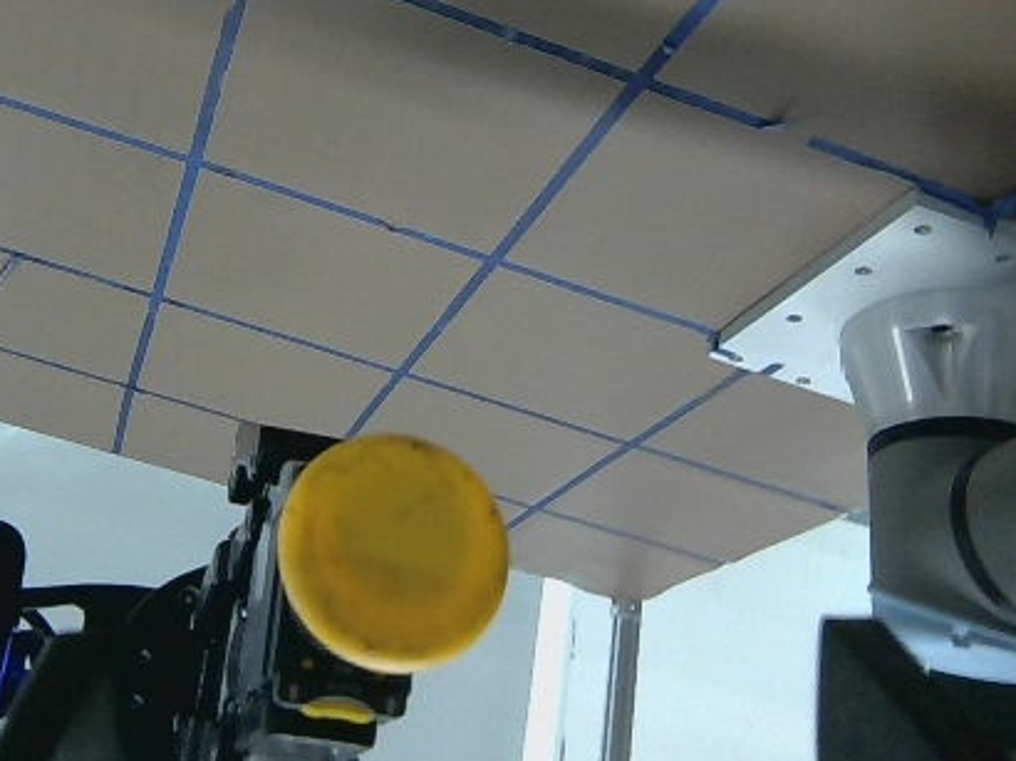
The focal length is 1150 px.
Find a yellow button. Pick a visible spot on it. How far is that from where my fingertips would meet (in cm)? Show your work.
Where the fingertips would meet: pixel (459, 648), depth ≈ 16.0 cm
Yellow button: pixel (395, 536), depth ≈ 17.8 cm
Ahead = object depth - fingertip depth = 17.8 - 16.0 = 1.8 cm
Right of the fingertips ≈ -0.9 cm
Down from the fingertips ≈ -1.1 cm
Total distance = √(ahead² + right² + down²) = √(1.8² + (-0.9)² + (-1.1)²) = 2.3 cm
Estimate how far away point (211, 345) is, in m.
1.117
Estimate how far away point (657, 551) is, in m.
1.366
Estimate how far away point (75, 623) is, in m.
0.348
